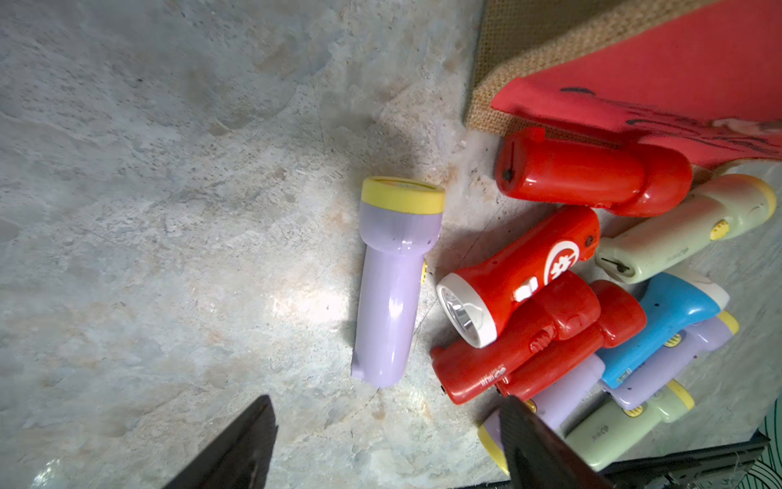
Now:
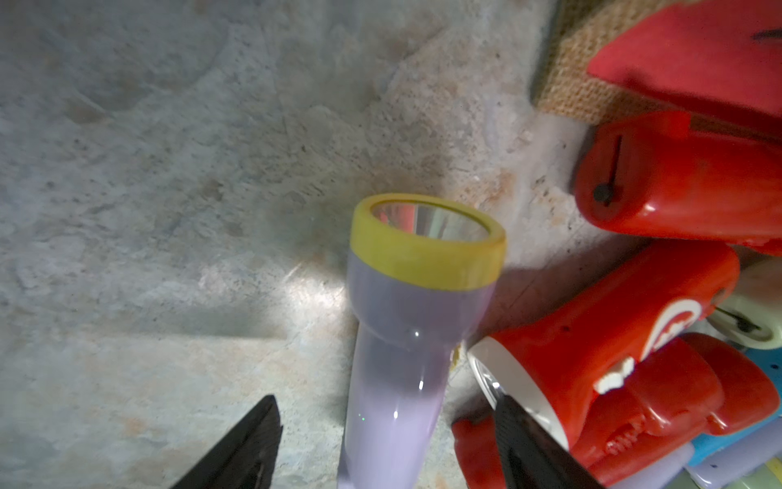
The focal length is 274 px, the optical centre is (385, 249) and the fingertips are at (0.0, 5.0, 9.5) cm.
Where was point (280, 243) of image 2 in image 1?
[316, 207]
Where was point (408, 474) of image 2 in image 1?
[398, 354]
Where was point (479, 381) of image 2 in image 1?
[447, 312]
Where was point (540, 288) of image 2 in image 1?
[483, 244]
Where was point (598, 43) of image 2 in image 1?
[493, 92]
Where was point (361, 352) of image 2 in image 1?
[366, 268]
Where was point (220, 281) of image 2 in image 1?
[279, 231]
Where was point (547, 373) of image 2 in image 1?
[485, 288]
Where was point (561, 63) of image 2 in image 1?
[475, 102]
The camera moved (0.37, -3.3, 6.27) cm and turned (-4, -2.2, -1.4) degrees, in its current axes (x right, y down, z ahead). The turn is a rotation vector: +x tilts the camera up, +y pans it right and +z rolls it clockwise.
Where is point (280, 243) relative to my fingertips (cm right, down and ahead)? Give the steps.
Match in image 1: (316, 207)
Lens distortion: small, but non-square pixels can throw off triangulation
Estimated depth: about 9.8 cm
Right of the camera = (x - centre x) * depth / focal length = (280 - 385) * 9.8 / 274 = -3.8 cm
Down from the camera = (y - centre y) * depth / focal length = (243 - 249) * 9.8 / 274 = -0.2 cm
Offset = (right, down, depth) - fingertips = (-3.8, -0.2, 9.8) - (0.0, 5.0, 9.5) = (-3.8, -5.2, 0.3) cm
Between the fingers? no
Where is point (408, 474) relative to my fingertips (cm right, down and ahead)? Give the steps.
Match in image 1: (398, 354)
Lens distortion: small
Corrected for the turn = (398, 354) rotated by (4, 2.2, 1.4) degrees = (406, 333)
Disparity in y = 333 - 474 = -141 px
Pixels from centre = 333 - 249 = 84 px
Depth = (focal length * move down - pixels from centre * move ahead) / disparity = (274 * (-3.3) - 84 * 6.27) / (-141) = (-904.2 - 526.68) / (-141) = -1430.88 / (-141) = 10.1 cm
Right of the camera: about 0.9 cm
Down from the camera: about 7.8 cm
Offset = (right, down, depth) - fingertips = (0.9, 7.8, 10.1) - (0.0, 5.0, 9.5) = (0.9, 2.8, 0.6) cm
Between the fingers? no
